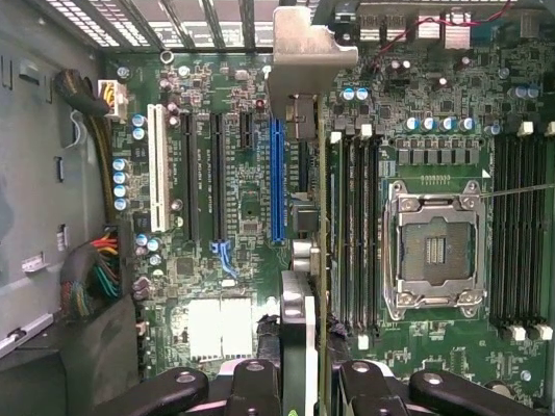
**Work out how far the spot at pixel (497,95) is from the camera's viewpoint.**
Roughly 29.5 cm.

**depth of the shiny square processor socket
(Use "NOT_FOUND" if it's out of view.)**
Roughly 29.9 cm.

**The green motherboard @ (229,257) is how far from the camera? (Use "NOT_FOUND" if it's out of view.)**
Roughly 29.5 cm.

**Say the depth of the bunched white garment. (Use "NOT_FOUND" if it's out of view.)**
NOT_FOUND

